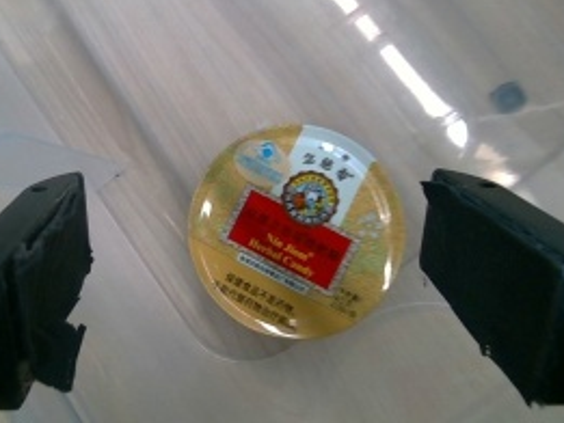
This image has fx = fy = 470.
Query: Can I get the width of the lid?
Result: Approximately 0.068 meters.
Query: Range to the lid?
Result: Approximately 0.150 meters.
